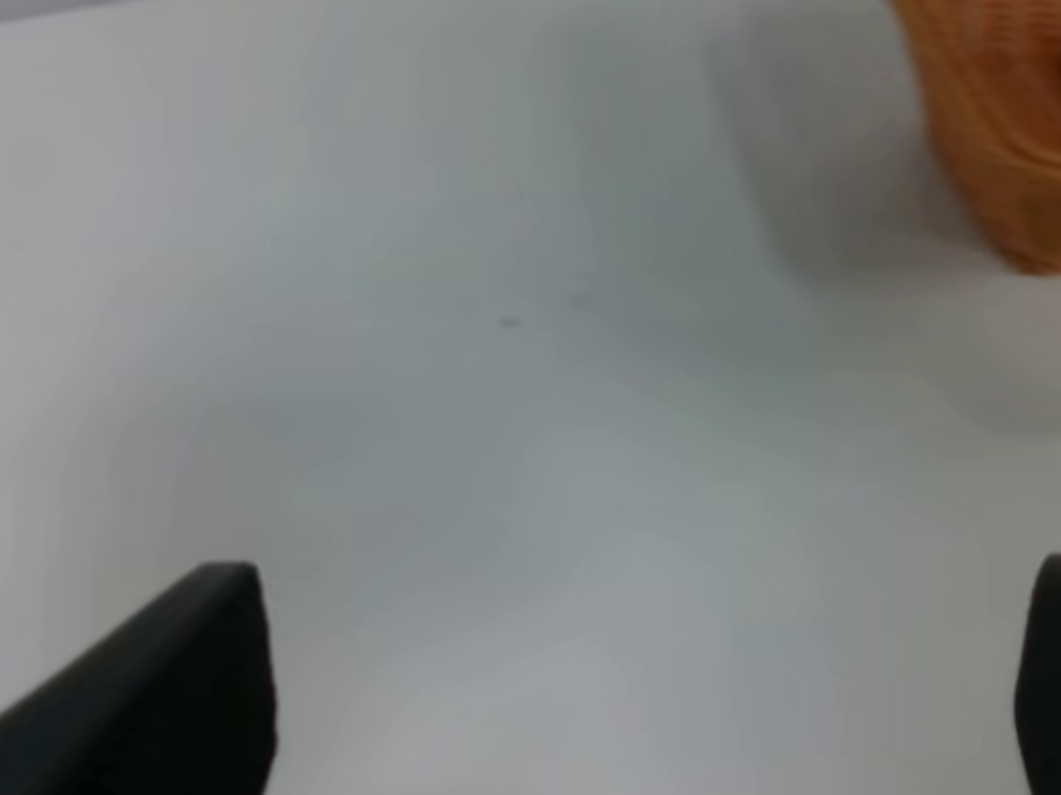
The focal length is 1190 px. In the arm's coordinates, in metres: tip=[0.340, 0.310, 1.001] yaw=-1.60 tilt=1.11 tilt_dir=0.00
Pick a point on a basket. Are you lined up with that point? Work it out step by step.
Basket: at (997, 132)
Spot straight below the gripper: below the image
Offset right in the image ≈ 0.127 m
Offset up in the image ≈ 0.282 m
Image right, in the arm's axes = (cos(yaw), sin(yaw)) = (cos(-1.60), sin(-1.60)) = (-0.029, -1.000)
Image up, in the arm's axes = (-sin(yaw), cos(yaw)) = (1.000, -0.029)
Move = offset right × image right + offset up × image up = 0.127 × (-0.029, -1.000) + 0.282 × (1.000, -0.029) = (0.278, -0.135) m
Target = tip + move = (0.340, 0.310) + (0.278, -0.135) = (0.618, 0.175) m
Length of the move = √(0.278² + (-0.135)²) = 0.309 m
Lined up (within 0.02 m)? 0.309 ≥ 0.02, so no
